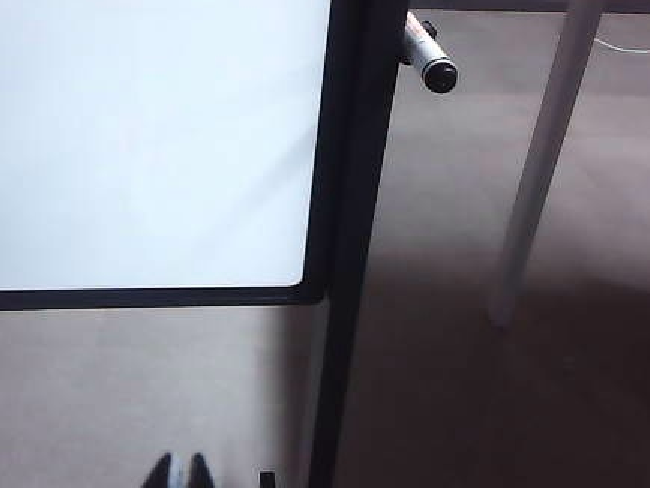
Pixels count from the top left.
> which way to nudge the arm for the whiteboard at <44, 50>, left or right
Should be left.
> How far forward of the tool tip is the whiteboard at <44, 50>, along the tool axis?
0.281 m ahead.
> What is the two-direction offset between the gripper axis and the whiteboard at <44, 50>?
Move 0.103 m to the left and 0.040 m down.
